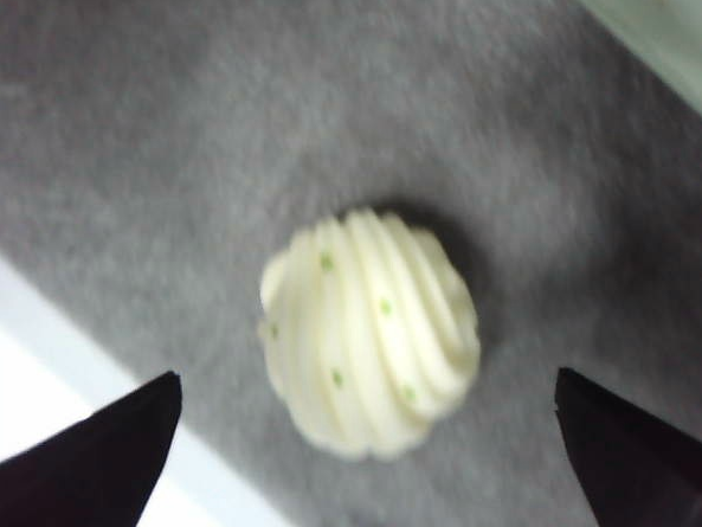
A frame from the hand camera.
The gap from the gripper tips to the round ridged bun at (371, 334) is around 1.4 centimeters.
